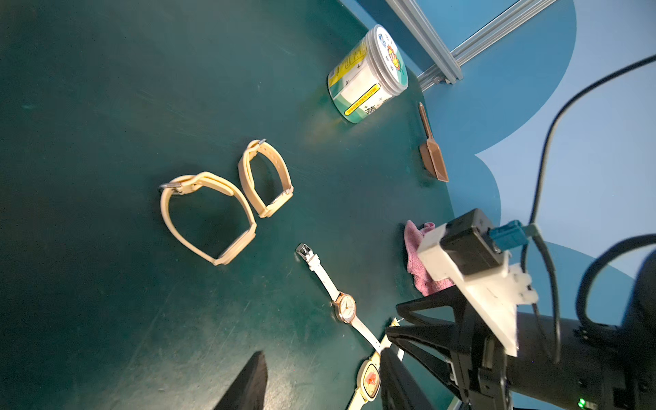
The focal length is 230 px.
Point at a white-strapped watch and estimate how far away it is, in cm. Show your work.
Position in the image: (342, 299)
Endpoints: (305, 244), (363, 336)
Size in pixels = √((363 - 305)² + (336 - 244)²) = 109 px
Actual size ≈ 12.4 cm
Distance = focal length · actual size / size in pixels = 230 · 12.4 / 109 = 26.2 cm
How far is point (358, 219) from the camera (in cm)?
31.8
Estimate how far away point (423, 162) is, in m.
0.544
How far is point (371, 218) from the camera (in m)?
0.340
